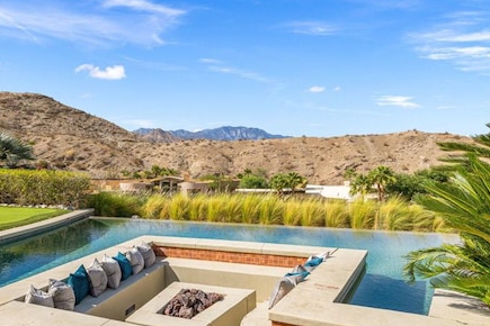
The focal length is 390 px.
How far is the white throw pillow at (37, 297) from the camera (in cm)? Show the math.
Edge pixels: (24, 296), (53, 301)
Physical size ≈ 29.5 cm
Size in the image = √((53 - 24)² + (301 - 296)²) = 29 px
Distance = focal length × physical size / size in the image = 390 × 29.5 / 29 = 396.7 cm
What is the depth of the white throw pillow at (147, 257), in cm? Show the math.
Edge pixels: (140, 243), (150, 266)
Physical size ≈ 37.6 cm
Size in the image = √((150 - 140)² + (266 - 243)²) = 25 px
Distance = focal length × physical size / size in the image = 390 × 37.6 / 25 = 586.6 cm
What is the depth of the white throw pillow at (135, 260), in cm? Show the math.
Edge pixels: (131, 247), (140, 271)
Physical size ≈ 36.1 cm
Size in the image = √((140 - 131)² + (271 - 247)²) = 26 px
Distance = focal length × physical size / size in the image = 390 × 36.1 / 26 = 541.5 cm
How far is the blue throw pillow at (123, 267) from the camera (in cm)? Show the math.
Edge pixels: (118, 251), (127, 278)
Physical size ≈ 38.0 cm
Size in the image = √((127 - 118)² + (278 - 251)²) = 28 px
Distance = focal length × physical size / size in the image = 390 × 38.0 / 28 = 529.3 cm
